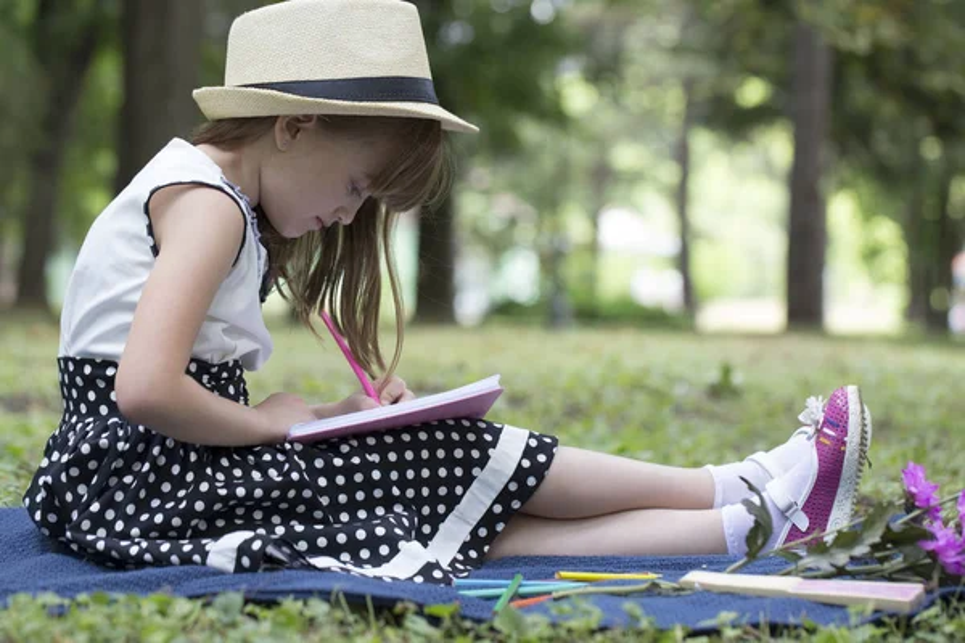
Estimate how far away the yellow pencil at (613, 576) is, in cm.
220.3
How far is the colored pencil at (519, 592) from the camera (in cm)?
210.9
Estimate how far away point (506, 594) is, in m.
2.059
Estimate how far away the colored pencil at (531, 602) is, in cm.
202.3
